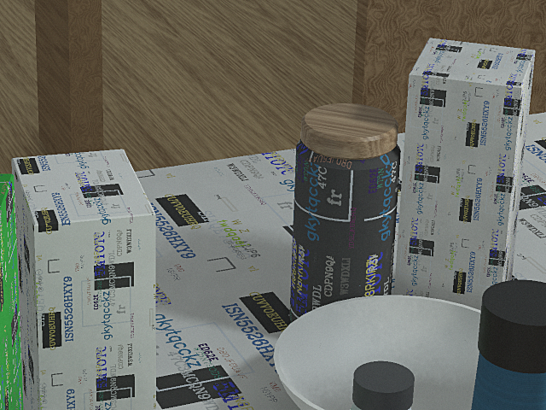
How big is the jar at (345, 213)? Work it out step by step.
Physical size ≈ 12.8 cm
Opposite edges: (342, 300), (350, 103)
Size in the image = √((350 - 342)² + (300 - 103)²) = 197 px
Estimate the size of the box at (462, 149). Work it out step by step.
Physical size ≈ 16.8 cm
Opposite edges: (447, 300), (474, 42)
Size in the image = √((474 - 447)² + (300 - 42)²) = 259 px
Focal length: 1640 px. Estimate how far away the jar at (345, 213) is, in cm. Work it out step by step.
Distance = focal length × physical size / size in the image = 1640 × 12.8 / 197 = 106.6 cm
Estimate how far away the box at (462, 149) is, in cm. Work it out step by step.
Distance = focal length × physical size / size in the image = 1640 × 16.8 / 259 = 106.4 cm
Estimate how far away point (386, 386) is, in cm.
79.8
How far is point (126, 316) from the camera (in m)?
0.899
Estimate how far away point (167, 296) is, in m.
1.139
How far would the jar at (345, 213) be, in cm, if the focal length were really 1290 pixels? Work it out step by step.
Distance = focal length × physical size / size in the image = 1290 × 12.8 / 197 = 83.8 cm
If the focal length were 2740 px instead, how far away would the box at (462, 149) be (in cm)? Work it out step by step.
Distance = focal length × physical size / size in the image = 2740 × 16.8 / 259 = 177.7 cm
